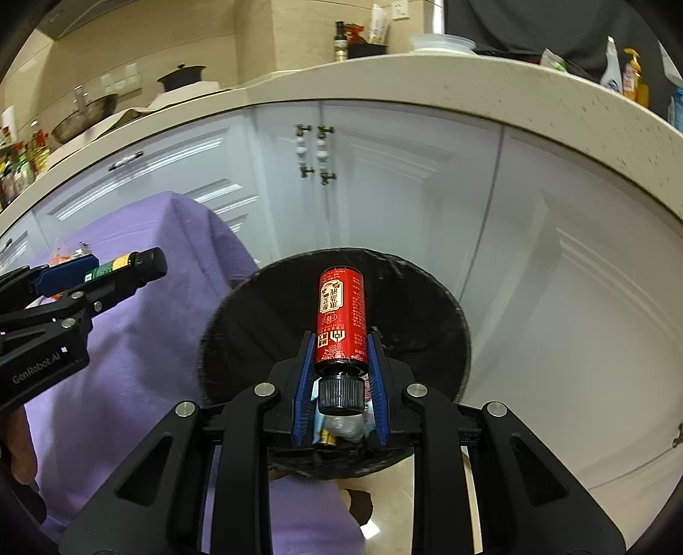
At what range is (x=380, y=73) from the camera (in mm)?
243

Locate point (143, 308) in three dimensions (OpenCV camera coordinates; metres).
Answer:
(-0.182, 0.029, 0.189)

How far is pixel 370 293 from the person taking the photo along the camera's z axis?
0.36 meters

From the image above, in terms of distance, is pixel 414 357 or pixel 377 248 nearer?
pixel 414 357

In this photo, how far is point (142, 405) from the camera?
0.410 feet

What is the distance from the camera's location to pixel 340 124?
39.4cm

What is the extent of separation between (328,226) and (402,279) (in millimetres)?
307

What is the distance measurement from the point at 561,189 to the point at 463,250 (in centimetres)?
15.5

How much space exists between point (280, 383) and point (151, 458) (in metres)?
0.05

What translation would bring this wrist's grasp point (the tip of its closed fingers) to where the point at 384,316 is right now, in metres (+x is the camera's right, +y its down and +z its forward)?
(0.056, 0.019, 0.234)

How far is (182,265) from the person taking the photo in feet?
1.05

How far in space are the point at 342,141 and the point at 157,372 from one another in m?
0.42

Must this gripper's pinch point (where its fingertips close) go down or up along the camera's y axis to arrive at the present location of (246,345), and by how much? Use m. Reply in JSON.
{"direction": "down", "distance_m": 0.046}

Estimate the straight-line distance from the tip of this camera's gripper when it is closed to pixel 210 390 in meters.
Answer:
0.16

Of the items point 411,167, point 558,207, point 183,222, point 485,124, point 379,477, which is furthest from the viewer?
point 379,477

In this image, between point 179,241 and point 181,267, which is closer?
point 181,267

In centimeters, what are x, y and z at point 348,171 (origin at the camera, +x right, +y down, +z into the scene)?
(0.9, -18.3, 43.8)

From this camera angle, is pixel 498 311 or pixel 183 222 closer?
pixel 498 311

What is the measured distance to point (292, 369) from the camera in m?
0.09

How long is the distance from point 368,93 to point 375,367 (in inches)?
12.84

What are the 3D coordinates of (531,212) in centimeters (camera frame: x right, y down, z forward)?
(18.8, -6.3, 20.8)

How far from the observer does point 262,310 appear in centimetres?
32.1

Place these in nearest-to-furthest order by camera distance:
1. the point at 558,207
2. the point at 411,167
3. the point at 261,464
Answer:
the point at 261,464, the point at 558,207, the point at 411,167

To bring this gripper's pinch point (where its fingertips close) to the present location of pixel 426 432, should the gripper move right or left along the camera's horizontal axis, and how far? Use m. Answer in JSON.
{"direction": "right", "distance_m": 0.022}

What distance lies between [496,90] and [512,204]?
118 millimetres

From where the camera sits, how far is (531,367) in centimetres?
26.3

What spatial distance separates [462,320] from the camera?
0.776ft
